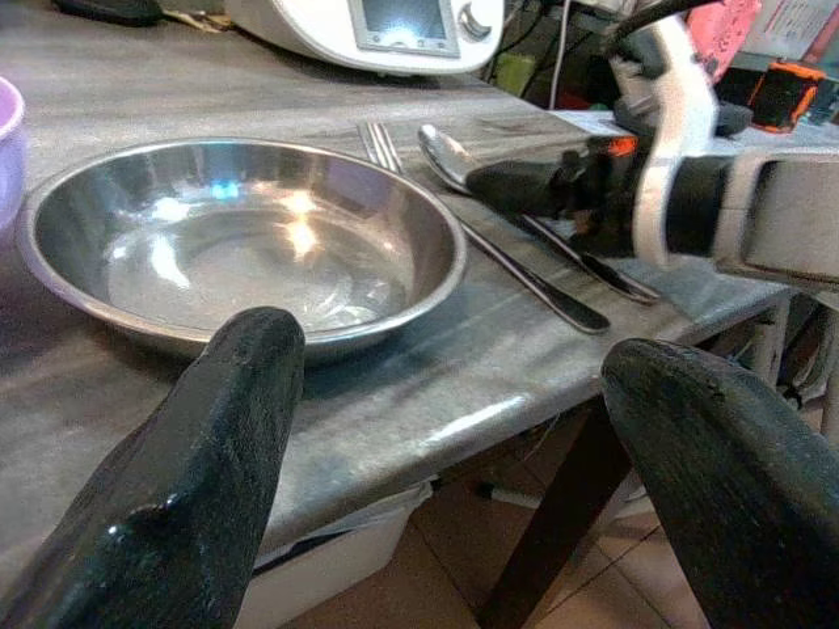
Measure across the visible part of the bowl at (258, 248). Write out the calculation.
Physical span ≈ 15.4 cm
Edge pixels: (19, 239), (464, 257)
Apparent span = √((464 − 19)² + (257 − 239)²) = 445 px
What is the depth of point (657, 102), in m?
0.252
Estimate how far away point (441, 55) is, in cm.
54.2
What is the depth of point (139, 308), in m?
0.190
